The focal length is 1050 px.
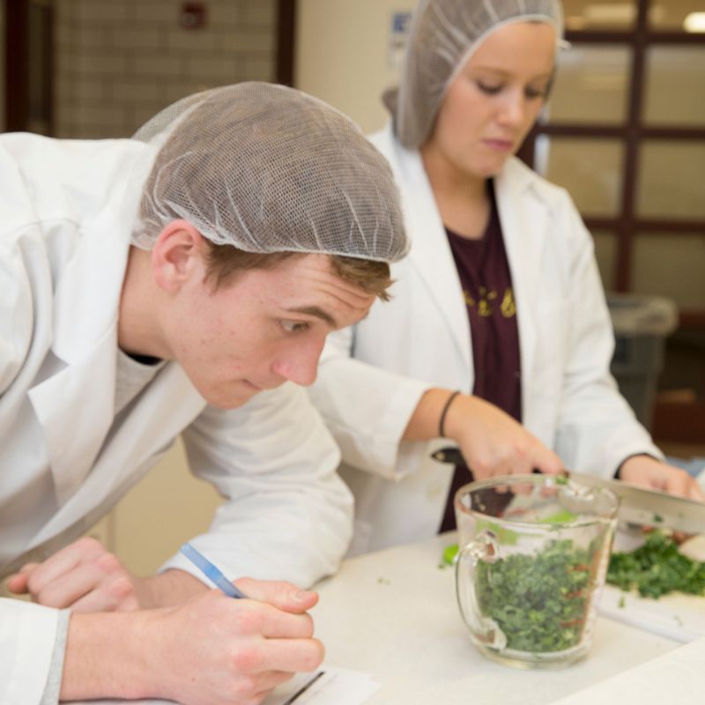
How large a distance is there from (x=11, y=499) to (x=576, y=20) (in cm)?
412

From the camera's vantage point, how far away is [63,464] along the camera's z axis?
1.21m

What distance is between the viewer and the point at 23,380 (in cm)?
113

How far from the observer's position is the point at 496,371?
71.5 inches

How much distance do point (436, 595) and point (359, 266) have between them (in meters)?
0.44

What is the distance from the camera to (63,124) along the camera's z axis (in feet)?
18.4

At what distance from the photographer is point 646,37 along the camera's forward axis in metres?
4.70

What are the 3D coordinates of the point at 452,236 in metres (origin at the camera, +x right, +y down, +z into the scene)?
(0.17, -0.20, 1.82)

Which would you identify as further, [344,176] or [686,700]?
[344,176]

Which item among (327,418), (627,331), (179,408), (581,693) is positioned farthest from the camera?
(627,331)

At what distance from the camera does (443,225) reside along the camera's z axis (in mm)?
1816

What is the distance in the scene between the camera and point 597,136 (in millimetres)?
4809

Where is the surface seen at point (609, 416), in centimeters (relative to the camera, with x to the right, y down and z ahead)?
(44, 11, 181)

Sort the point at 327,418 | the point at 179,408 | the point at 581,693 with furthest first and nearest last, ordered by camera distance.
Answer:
the point at 327,418
the point at 179,408
the point at 581,693

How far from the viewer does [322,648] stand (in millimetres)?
987

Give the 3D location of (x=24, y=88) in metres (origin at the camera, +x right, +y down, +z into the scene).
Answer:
(-1.46, -1.17, 4.66)

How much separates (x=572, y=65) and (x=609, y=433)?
3393mm

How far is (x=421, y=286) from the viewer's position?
175 cm

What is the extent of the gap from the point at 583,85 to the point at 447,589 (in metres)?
3.90

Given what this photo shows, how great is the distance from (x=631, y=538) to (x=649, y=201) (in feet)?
12.2

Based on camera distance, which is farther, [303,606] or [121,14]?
[121,14]

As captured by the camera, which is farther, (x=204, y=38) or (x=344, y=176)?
(x=204, y=38)

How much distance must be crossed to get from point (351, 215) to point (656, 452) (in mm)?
847
